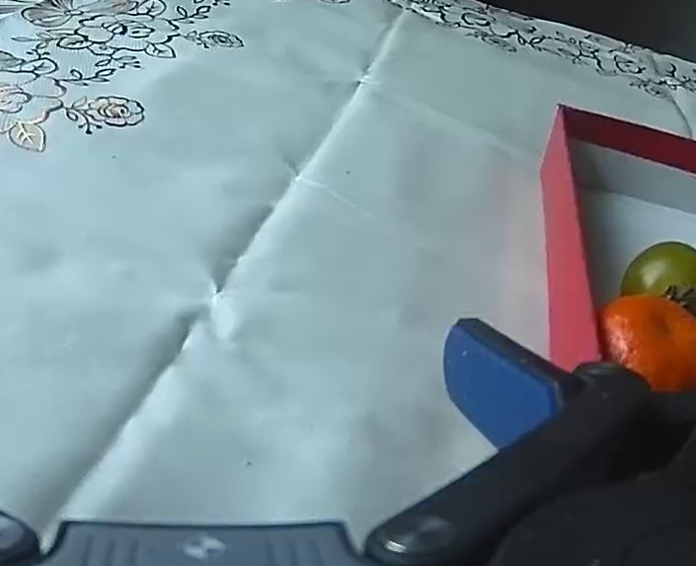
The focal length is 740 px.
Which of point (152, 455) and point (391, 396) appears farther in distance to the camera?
point (391, 396)

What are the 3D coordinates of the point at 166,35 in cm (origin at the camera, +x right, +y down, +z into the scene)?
(-9.9, -13.7, 38.2)

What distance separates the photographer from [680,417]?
9.8 cm

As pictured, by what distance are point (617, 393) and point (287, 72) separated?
1.012 feet

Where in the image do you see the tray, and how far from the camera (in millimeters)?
(566, 252), 239 millimeters

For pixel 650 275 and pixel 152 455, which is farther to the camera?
pixel 650 275

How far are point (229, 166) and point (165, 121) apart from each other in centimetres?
4.2

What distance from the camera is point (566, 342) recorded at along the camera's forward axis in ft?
0.690

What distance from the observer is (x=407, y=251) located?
0.260 m

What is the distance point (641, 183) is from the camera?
32.6 cm

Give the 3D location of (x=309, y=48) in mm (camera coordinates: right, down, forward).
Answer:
(-20, -132, 401)

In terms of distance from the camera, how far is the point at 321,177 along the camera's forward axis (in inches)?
11.37

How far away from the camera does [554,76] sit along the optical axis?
0.439 metres

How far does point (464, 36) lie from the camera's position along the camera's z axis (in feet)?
1.518

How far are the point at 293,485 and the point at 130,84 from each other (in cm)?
22.4

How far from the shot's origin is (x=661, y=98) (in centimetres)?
45.9

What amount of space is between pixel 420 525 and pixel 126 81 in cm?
30.3

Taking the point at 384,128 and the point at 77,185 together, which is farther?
the point at 384,128
